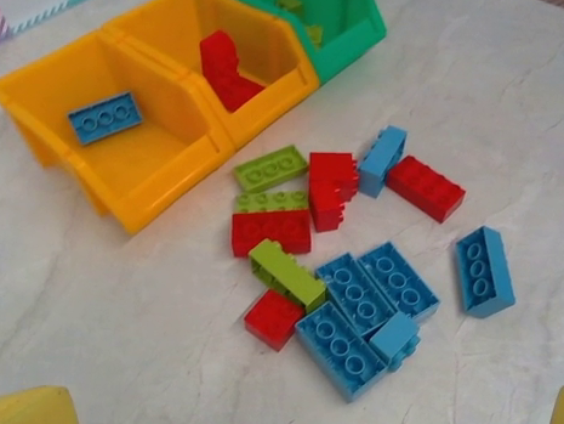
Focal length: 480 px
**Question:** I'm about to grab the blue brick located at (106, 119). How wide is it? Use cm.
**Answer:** Roughly 3.2 centimetres.

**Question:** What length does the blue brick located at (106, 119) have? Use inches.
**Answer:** I'd say 2.5 inches.

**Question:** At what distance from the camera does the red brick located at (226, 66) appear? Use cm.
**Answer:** Around 46.3 centimetres.

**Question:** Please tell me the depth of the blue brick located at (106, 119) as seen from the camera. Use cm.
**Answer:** I'd estimate 46.5 centimetres.

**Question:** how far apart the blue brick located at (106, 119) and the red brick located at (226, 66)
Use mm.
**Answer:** 129 millimetres

